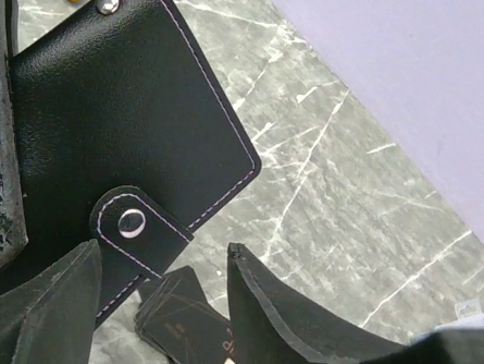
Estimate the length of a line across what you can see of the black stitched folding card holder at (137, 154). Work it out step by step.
Real span ≈ 7.2 cm
Edge pixels: (13, 98), (162, 272)
Span in the image = √((162 − 13)² + (272 − 98)²) = 229 px
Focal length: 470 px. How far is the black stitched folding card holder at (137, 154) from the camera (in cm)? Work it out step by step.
Depth = focal length × real span / span in the image = 470 × 7.2 / 229 = 14.8 cm
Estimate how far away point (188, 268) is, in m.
0.402
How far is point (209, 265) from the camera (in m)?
0.414
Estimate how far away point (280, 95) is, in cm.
55.2
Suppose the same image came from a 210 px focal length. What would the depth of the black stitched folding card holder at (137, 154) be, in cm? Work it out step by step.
Depth = focal length × real span / span in the image = 210 × 7.2 / 229 = 6.6 cm
